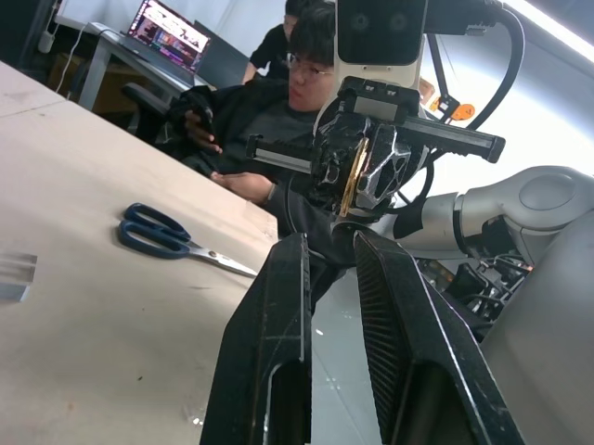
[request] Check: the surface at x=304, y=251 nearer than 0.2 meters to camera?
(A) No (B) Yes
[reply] (B) Yes
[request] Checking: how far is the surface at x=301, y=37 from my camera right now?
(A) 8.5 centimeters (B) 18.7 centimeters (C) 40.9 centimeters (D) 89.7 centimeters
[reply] (D) 89.7 centimeters
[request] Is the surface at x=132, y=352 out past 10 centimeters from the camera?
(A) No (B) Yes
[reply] (B) Yes
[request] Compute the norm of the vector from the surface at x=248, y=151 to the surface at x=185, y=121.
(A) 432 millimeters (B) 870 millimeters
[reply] (B) 870 millimeters
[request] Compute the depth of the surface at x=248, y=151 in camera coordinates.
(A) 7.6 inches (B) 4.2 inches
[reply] (A) 7.6 inches
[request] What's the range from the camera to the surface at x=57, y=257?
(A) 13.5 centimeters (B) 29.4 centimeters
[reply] (B) 29.4 centimeters
